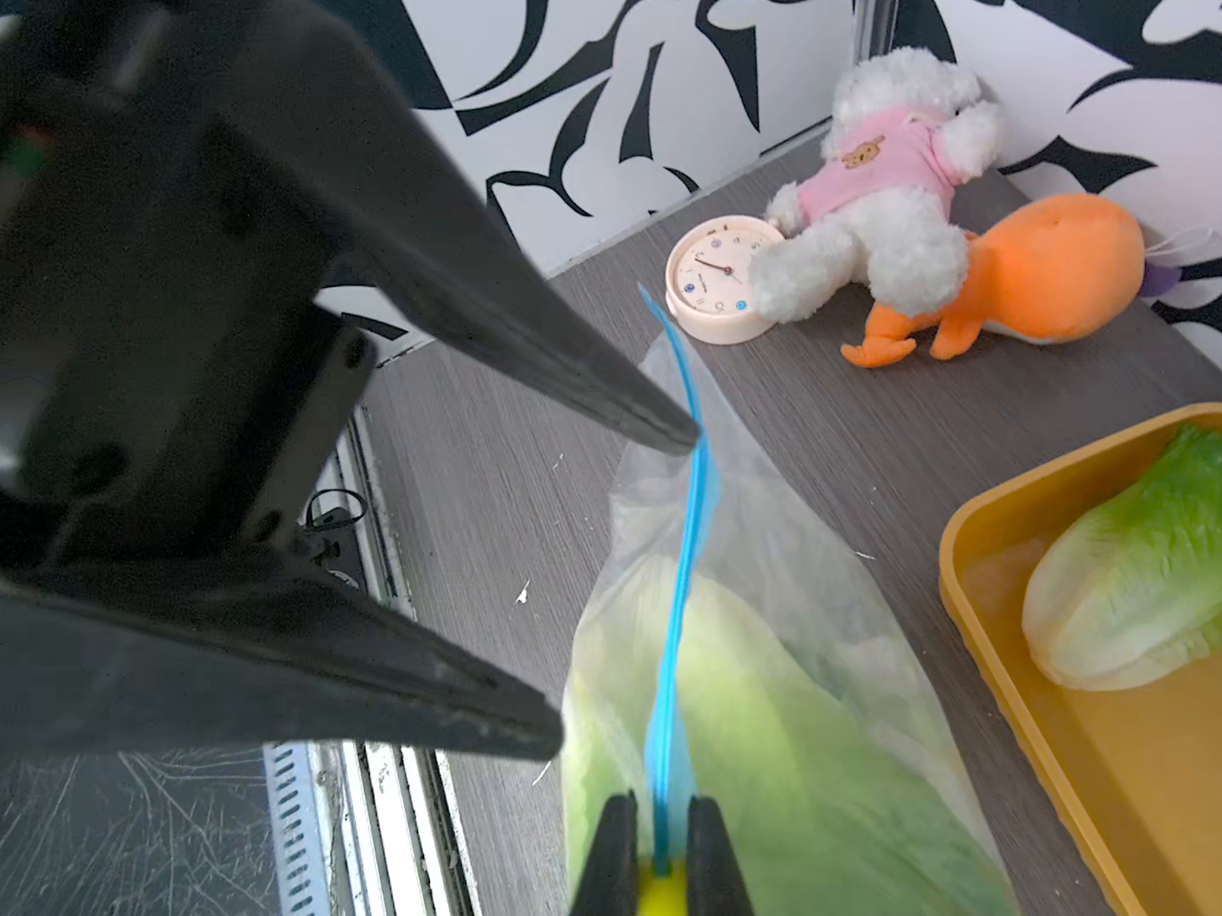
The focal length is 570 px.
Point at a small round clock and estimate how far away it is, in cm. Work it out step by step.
Location: (721, 279)
Opposite edges: (714, 345), (728, 216)
Apparent span = √((728 − 714)² + (345 − 216)²) = 130 px
Real span ≈ 13.2 cm
Depth = focal length × real span ÷ apparent span = 570 × 13.2 ÷ 130 = 57.9 cm
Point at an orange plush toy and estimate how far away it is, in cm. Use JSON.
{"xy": [1036, 271], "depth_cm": 43.3}
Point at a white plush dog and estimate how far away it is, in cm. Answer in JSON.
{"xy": [886, 210], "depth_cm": 47.1}
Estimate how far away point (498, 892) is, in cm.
41.6
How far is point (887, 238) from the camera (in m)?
0.451
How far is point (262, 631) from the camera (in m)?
0.093
